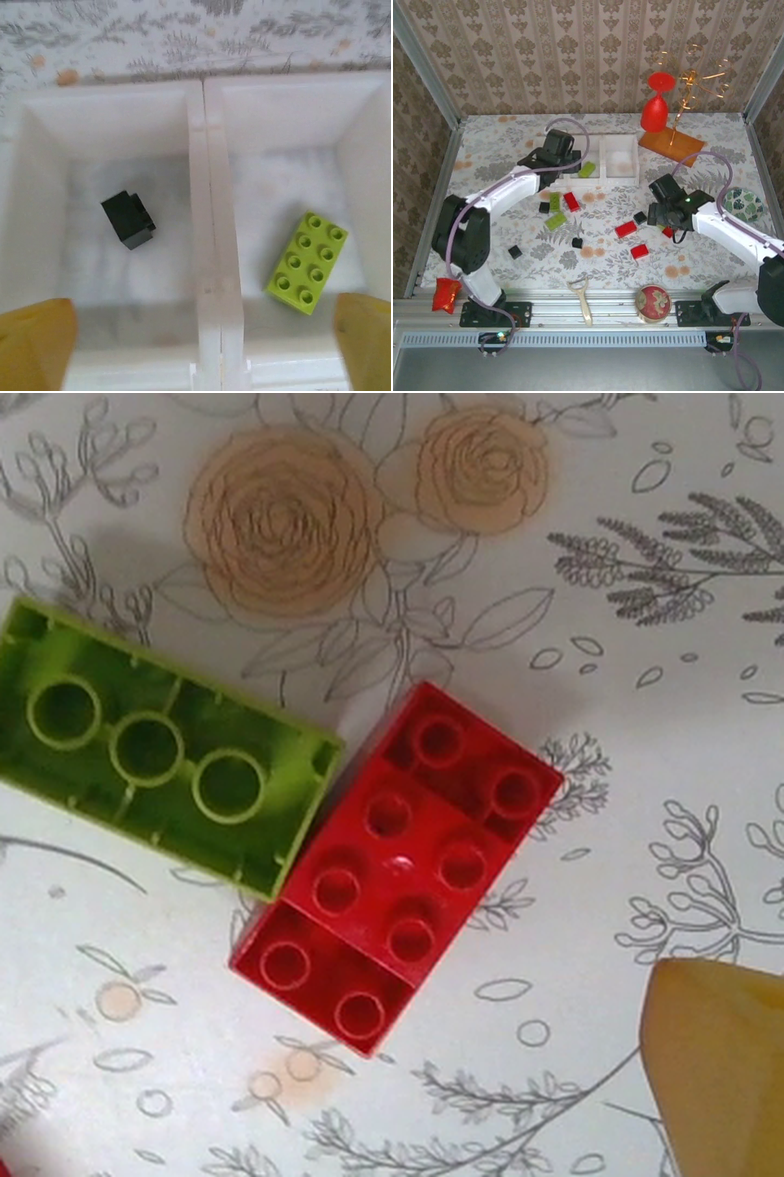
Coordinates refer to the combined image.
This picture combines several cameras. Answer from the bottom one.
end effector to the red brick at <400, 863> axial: 5.5 cm
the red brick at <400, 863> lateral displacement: Right by 2.1 cm
